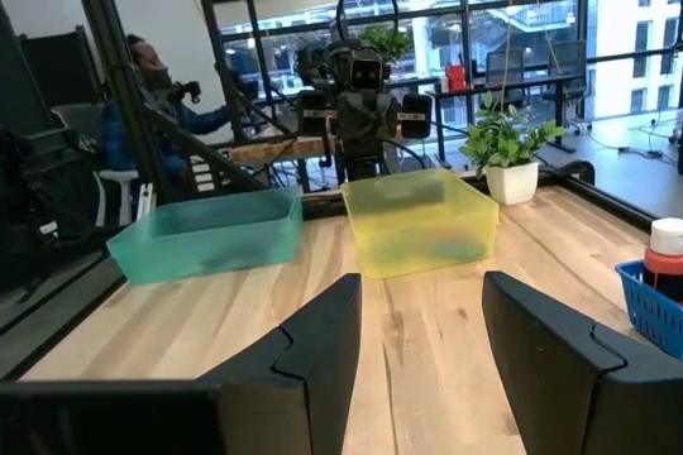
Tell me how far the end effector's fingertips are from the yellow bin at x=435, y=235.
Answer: 15.6 inches
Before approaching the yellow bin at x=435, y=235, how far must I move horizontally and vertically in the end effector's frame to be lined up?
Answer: right: 1.6 inches, down: 5.2 inches
